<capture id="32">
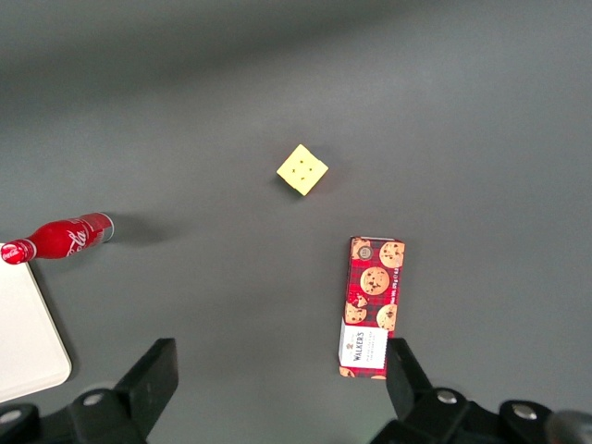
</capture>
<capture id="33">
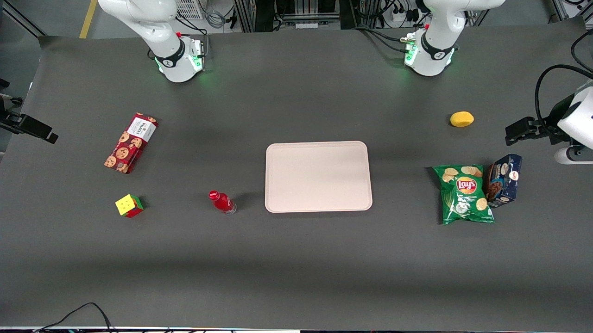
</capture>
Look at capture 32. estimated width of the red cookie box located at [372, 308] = 3.4 in.
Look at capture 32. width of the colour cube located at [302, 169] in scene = 2.3 in.
